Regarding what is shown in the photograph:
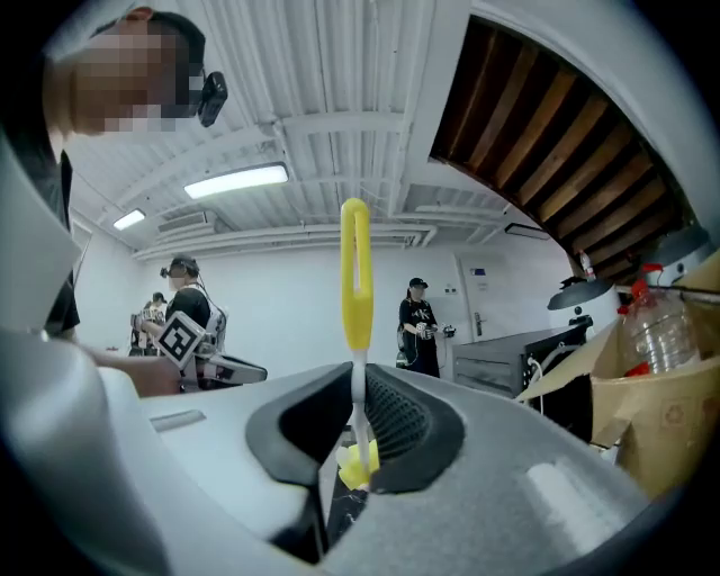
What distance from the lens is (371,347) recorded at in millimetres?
2037

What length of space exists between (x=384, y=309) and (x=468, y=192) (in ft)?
6.22

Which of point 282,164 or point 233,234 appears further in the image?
point 233,234

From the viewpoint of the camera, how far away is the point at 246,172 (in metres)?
1.17

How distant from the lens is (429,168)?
1.35 m

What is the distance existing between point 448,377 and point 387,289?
1.42 metres

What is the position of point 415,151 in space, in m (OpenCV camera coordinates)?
(0.473, -1.099, 1.192)

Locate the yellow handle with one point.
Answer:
[356,281]

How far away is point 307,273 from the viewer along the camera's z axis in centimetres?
232.5

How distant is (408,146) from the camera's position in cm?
115.5

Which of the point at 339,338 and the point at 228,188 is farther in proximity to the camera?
the point at 339,338

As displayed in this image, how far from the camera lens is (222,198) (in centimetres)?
174.8

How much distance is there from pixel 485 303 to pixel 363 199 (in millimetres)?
2261

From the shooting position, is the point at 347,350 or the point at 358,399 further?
the point at 347,350

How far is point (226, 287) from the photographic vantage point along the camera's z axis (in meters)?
2.25

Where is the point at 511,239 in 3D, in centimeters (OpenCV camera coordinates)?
(284.5, -79.6, 251.9)

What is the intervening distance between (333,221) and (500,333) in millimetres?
2948

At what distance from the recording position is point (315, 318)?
2129 millimetres
